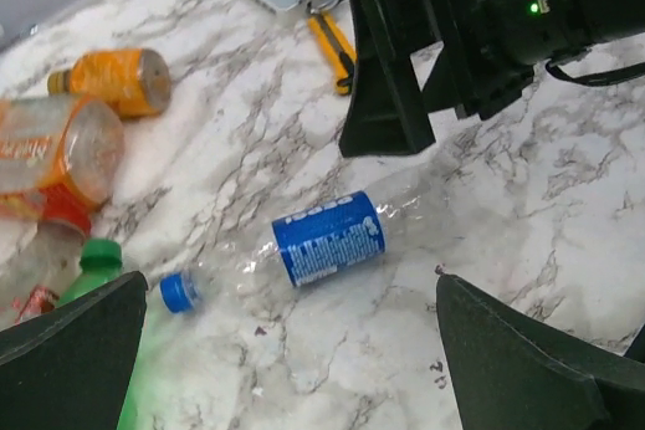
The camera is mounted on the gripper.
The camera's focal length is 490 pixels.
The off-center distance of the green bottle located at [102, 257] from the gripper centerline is 0.157 m left.
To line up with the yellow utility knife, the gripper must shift right.
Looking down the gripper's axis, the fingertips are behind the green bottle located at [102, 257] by 0.142 m.
